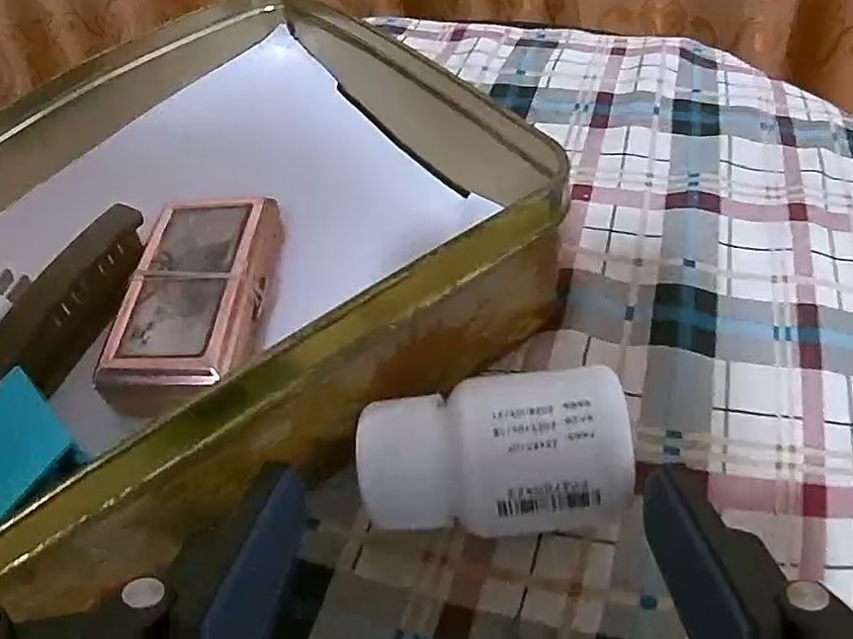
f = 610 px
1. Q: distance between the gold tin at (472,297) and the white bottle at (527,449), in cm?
4.1 centimeters
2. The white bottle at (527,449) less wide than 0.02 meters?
No
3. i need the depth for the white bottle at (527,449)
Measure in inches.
4.5 inches
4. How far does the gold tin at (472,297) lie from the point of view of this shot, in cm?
14.1 centimeters
